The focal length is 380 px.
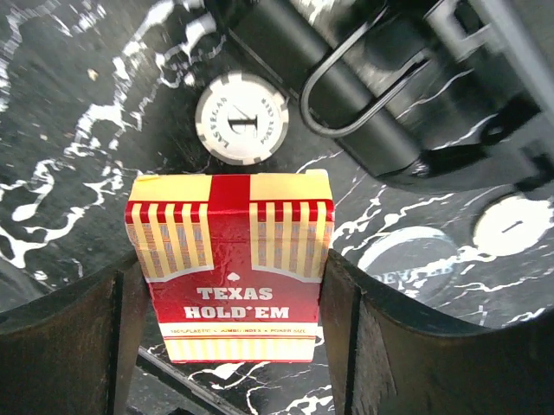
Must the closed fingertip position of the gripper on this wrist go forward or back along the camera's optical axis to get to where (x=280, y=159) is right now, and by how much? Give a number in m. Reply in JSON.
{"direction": "forward", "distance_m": 0.031}

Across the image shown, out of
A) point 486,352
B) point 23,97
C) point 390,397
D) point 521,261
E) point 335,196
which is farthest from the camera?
point 521,261

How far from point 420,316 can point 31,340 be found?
2.90 inches

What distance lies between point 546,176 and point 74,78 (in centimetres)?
18.7

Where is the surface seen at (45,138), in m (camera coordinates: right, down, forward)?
(-0.105, -0.031, 0.163)

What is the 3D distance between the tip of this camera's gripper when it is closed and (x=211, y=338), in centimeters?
3.7

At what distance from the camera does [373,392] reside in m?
0.08

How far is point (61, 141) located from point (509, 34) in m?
0.17

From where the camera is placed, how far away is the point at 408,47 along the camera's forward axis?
13.0 cm

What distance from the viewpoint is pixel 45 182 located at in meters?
0.17

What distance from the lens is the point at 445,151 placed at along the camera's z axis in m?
0.16

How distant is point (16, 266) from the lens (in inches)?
7.89

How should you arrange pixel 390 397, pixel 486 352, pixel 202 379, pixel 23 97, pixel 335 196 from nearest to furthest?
pixel 486 352 → pixel 390 397 → pixel 23 97 → pixel 335 196 → pixel 202 379

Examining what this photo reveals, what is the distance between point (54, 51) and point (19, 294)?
0.15 m

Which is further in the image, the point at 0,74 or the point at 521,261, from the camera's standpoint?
the point at 521,261

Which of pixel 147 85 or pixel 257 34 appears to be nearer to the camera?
pixel 257 34

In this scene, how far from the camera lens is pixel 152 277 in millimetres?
129

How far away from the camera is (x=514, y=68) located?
11.5 cm

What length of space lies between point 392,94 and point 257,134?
0.188 feet

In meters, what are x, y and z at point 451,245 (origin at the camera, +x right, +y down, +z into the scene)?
(0.094, 0.021, 0.207)

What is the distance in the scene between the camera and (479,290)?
0.774ft

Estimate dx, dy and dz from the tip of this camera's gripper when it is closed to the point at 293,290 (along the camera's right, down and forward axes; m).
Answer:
(0.023, 0.011, -0.011)

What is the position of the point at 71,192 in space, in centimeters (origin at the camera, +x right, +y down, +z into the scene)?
(-10.1, -0.8, 17.8)

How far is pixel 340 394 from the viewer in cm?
10.8

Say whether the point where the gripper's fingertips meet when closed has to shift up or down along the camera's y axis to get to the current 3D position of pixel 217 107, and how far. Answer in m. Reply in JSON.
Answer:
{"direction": "up", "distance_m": 0.061}

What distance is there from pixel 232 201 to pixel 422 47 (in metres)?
0.08

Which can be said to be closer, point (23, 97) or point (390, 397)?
point (390, 397)
